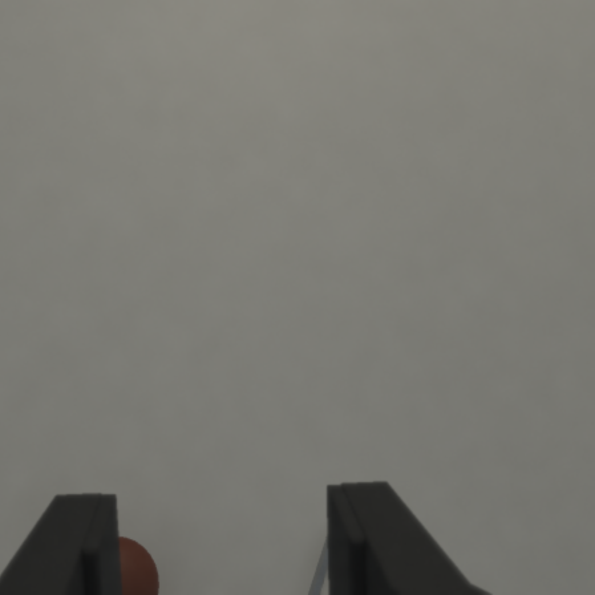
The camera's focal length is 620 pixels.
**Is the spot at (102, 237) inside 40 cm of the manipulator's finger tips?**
yes

